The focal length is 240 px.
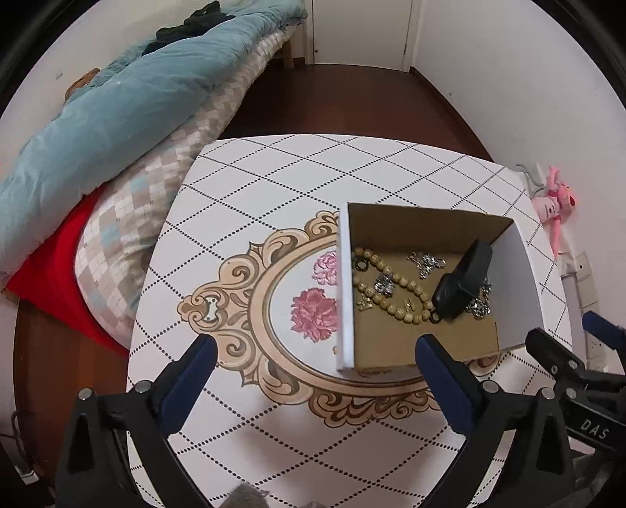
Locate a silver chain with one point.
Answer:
(479, 305)

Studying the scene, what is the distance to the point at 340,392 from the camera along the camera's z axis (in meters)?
0.182

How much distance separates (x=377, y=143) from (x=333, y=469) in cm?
40.5

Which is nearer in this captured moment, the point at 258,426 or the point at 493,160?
the point at 258,426

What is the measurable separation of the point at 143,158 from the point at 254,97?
1337 millimetres

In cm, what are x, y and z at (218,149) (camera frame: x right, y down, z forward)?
(-15.0, -18.2, 32.1)

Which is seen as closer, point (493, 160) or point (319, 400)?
point (319, 400)

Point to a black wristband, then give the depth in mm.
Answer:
(466, 279), 172 mm

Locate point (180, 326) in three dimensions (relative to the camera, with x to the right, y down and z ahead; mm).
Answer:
(-133, 61, 206)

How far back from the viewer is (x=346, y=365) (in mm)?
127

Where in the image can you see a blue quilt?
(117, 102)

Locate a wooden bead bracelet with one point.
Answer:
[395, 305]

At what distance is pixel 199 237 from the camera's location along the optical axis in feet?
0.821

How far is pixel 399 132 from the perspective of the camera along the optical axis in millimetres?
1052

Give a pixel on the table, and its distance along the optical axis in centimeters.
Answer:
(274, 188), 27.9 centimeters

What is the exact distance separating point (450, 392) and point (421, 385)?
13.1 cm

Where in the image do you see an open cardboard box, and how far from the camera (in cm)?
(520, 289), 16.4 cm

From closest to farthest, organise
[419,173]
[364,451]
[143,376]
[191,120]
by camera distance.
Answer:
[364,451] → [143,376] → [419,173] → [191,120]

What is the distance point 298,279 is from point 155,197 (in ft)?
0.843

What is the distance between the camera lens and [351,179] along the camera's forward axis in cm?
28.4

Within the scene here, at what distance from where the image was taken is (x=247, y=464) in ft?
0.496

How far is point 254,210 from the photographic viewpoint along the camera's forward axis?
264 millimetres

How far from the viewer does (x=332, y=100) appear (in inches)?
47.10
